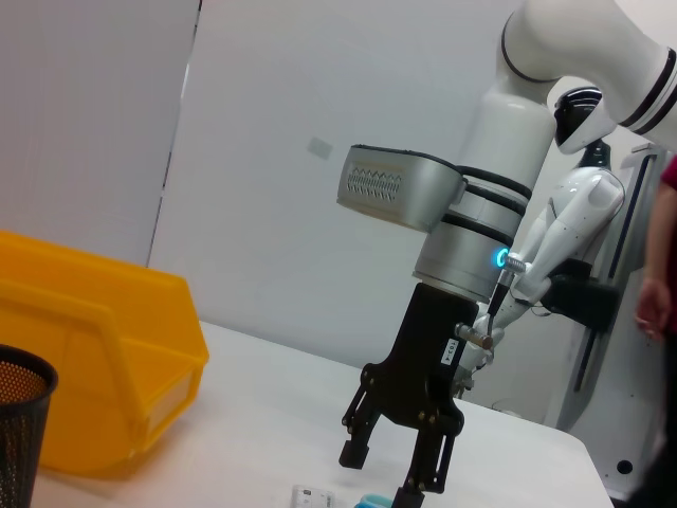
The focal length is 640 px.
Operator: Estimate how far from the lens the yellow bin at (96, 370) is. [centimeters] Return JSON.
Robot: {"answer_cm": 41.9}
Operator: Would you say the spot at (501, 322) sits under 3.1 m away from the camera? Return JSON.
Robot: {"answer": true}
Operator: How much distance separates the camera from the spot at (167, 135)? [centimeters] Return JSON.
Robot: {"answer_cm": 86.2}
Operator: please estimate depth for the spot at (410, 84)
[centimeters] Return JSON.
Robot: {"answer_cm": 82.1}
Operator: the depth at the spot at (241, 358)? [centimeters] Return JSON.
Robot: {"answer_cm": 75.9}
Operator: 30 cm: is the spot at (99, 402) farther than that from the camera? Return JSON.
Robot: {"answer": true}
